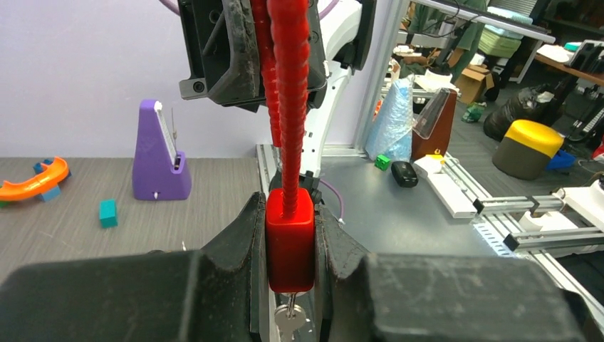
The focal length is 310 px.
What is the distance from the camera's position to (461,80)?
3.548 m

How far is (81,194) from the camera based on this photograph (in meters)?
0.625

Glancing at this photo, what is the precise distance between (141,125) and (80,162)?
0.270m

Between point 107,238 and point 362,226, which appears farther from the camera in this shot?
point 362,226

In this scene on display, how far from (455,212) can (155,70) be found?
746 mm

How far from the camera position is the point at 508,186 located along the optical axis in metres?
2.332

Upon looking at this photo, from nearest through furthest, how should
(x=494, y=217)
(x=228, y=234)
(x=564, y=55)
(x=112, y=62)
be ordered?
(x=228, y=234), (x=112, y=62), (x=494, y=217), (x=564, y=55)

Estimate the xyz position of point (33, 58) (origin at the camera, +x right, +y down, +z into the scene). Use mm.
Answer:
(-547, -230, 620)

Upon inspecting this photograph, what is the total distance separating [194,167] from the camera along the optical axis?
743mm

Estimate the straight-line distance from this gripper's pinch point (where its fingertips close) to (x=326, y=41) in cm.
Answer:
29.4

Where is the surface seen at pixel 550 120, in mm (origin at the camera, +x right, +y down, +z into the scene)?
(2198, -456, 2685)

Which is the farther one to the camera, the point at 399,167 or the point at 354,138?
the point at 354,138

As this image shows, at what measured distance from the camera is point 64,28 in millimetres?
601

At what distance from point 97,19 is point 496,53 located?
181.34 inches

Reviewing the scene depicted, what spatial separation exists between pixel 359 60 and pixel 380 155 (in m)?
0.383

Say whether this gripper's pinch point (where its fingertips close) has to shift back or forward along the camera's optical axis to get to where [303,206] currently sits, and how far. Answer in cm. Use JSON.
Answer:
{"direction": "back", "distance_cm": 2.9}

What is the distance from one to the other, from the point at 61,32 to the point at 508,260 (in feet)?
2.654

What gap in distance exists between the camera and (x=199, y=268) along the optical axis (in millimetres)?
41

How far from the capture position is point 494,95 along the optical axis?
12.323 feet

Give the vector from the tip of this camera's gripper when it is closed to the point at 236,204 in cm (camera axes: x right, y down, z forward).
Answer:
(-13.7, 5.1, 51.4)

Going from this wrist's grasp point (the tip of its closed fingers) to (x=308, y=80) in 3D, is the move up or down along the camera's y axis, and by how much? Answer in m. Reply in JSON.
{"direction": "up", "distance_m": 0.063}

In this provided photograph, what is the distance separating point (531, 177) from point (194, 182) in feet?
8.915

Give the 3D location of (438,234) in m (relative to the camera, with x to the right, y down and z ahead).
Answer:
(0.296, 0.135, 0.665)

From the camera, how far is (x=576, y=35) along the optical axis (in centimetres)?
384.8

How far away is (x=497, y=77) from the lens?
12.805 ft

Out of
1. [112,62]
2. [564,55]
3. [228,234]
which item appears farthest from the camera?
[564,55]

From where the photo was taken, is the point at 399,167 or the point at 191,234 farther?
the point at 399,167
